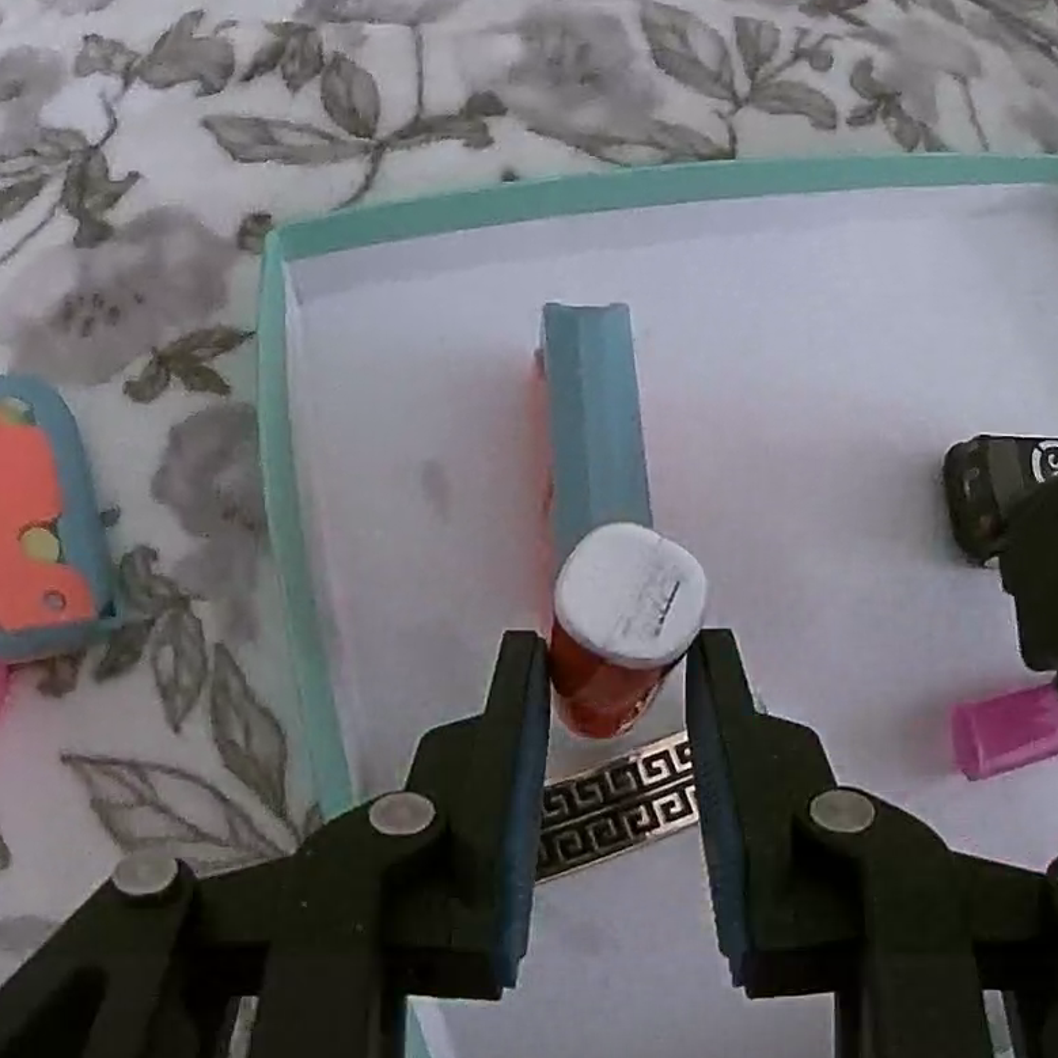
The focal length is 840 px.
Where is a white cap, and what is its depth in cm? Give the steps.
Location: (629, 591)
Edges: (567, 559), (697, 633)
Apparent size = √((697 − 567)² + (633 − 559)²) = 150 px
True size ≈ 2.0 cm
Depth = focal length × true size / apparent size = 840 × 2.0 / 150 = 11.2 cm
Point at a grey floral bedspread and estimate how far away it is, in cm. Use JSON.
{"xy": [102, 83], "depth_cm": 23.8}
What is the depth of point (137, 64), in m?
0.24
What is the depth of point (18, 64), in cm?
23.9
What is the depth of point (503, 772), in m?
0.09
